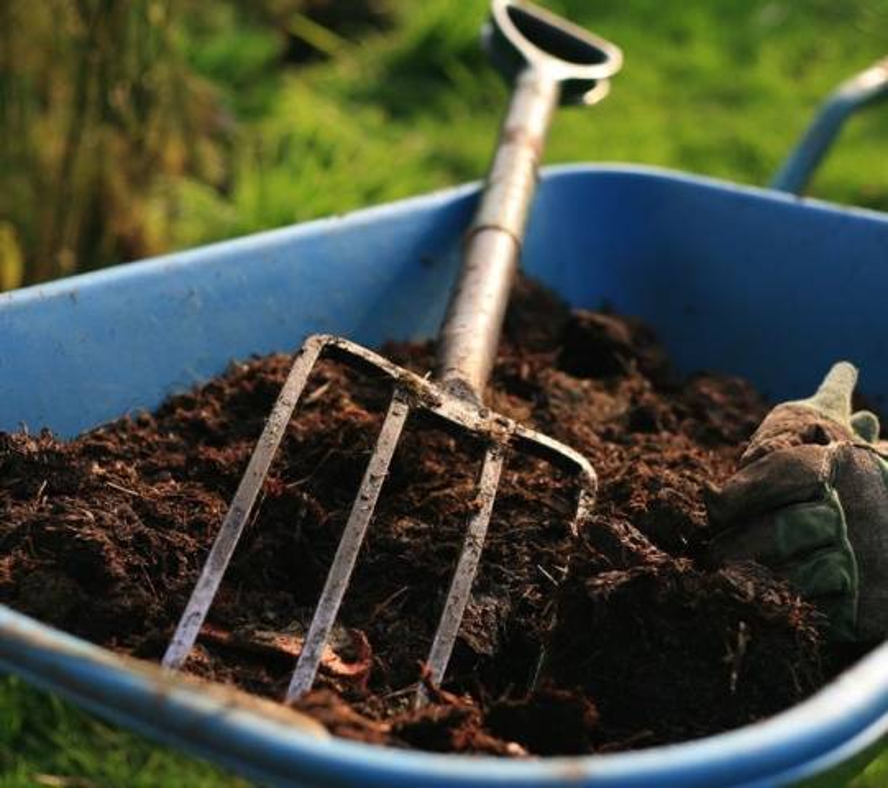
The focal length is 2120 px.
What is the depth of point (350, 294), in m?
2.082
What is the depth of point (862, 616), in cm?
160.2
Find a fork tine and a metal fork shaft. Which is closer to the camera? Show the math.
Fork tine: pixel (242, 508), depth ≈ 158.2 cm
Metal fork shaft: pixel (494, 240), depth ≈ 204.6 cm
Depths: 158.2 < 204.6
Closer: fork tine
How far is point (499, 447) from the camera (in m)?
1.711
